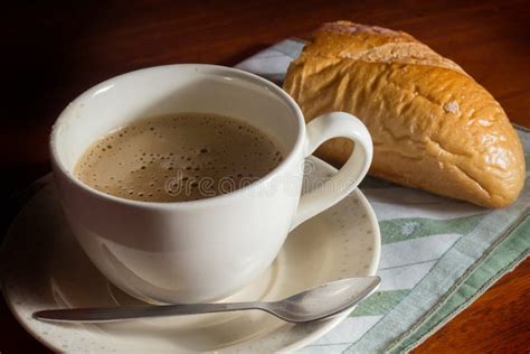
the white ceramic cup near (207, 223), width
around 8.1 cm
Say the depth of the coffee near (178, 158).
around 41.7 cm
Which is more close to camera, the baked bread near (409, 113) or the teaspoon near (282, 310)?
the teaspoon
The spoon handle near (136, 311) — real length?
around 7.7 cm
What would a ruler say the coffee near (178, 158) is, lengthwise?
around 7.7 cm
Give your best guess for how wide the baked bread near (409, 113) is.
around 5.9 cm
